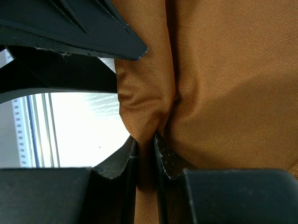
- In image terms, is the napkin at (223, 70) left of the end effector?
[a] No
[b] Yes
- [a] No
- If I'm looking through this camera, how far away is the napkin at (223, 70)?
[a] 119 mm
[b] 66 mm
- [a] 119 mm
